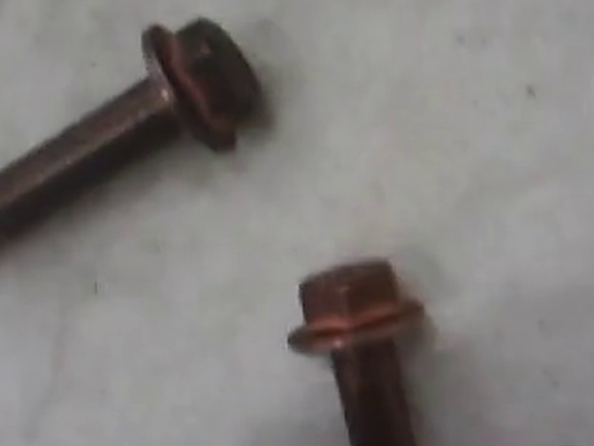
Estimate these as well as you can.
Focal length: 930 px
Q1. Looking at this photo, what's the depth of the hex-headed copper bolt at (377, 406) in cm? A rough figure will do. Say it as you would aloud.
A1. fourteen centimetres

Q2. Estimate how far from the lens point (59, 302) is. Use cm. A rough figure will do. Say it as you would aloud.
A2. fifteen centimetres

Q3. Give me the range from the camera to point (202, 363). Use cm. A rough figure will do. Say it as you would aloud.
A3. fifteen centimetres

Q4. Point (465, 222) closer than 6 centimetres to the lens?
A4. no

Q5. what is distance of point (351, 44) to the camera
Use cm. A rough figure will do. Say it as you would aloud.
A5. fourteen centimetres

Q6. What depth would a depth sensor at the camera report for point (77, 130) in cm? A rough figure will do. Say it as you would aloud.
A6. fourteen centimetres

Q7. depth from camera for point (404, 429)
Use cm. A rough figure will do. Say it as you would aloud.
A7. fourteen centimetres

